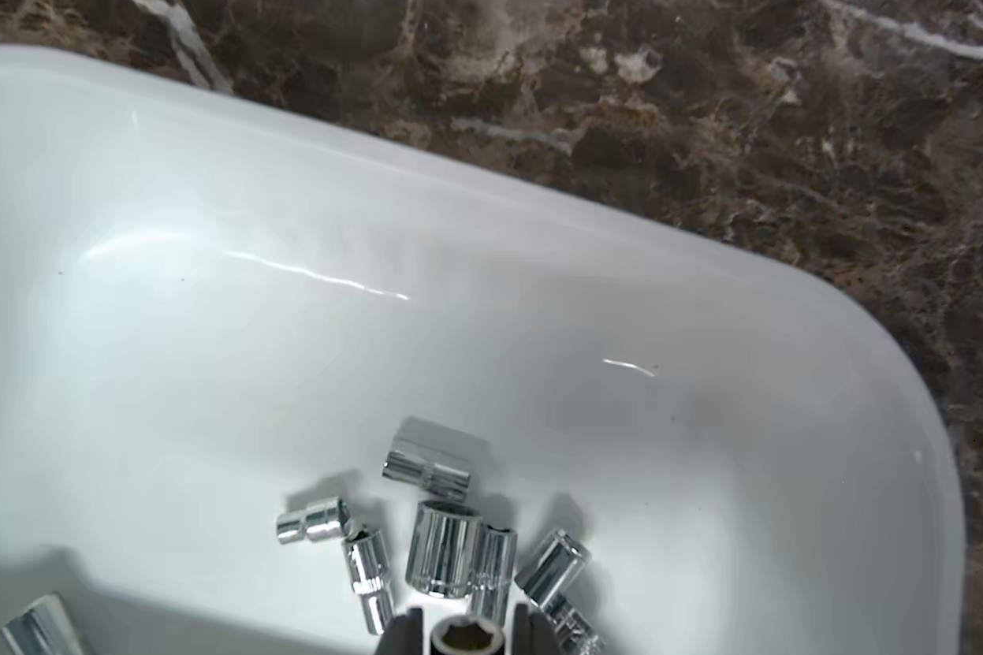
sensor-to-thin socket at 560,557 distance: 159 mm
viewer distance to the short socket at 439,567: 156 mm
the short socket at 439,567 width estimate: 18 mm
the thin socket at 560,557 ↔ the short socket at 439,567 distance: 36 mm
